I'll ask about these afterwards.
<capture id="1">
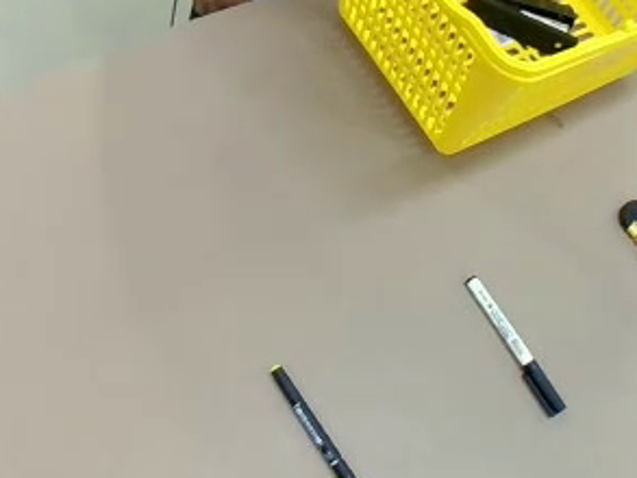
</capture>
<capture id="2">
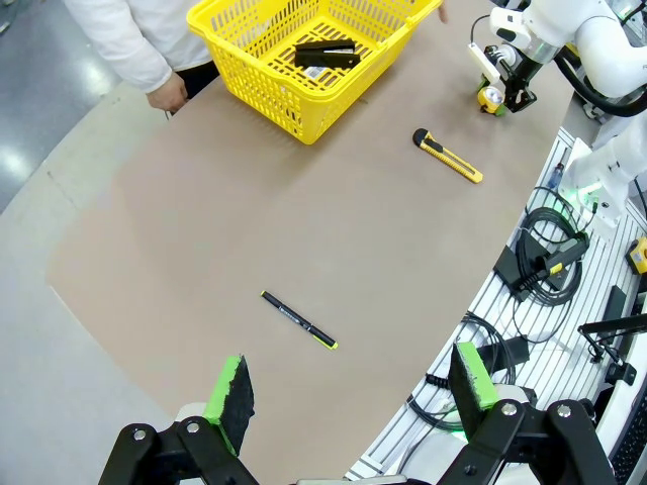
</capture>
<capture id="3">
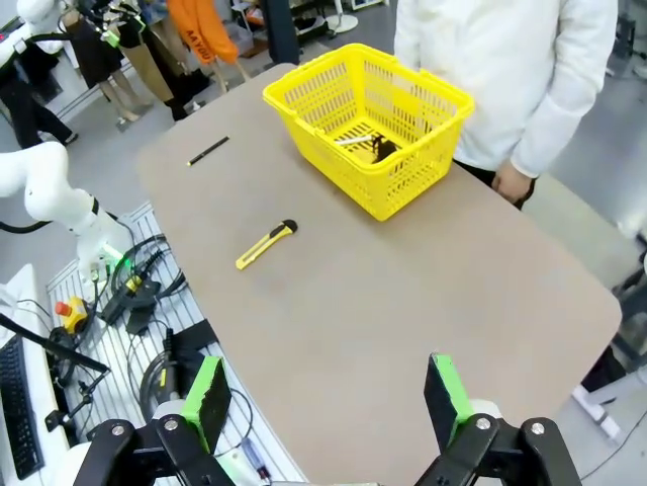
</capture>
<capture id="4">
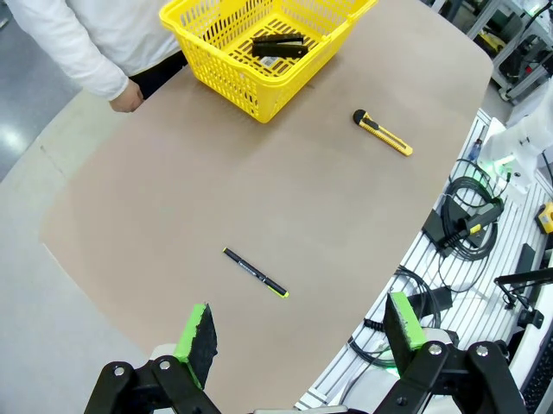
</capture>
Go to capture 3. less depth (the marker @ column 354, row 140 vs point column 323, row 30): the marker @ column 354, row 140
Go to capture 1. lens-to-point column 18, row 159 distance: 63.1 centimetres
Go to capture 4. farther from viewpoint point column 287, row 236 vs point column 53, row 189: point column 53, row 189
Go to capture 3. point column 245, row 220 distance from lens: 76.9 centimetres
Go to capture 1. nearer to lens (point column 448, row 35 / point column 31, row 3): point column 448, row 35
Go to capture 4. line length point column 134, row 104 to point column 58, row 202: 27.2 centimetres
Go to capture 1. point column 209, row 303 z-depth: 61.2 centimetres
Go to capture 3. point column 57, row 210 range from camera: 71.6 centimetres
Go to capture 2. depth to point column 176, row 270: 52.4 centimetres
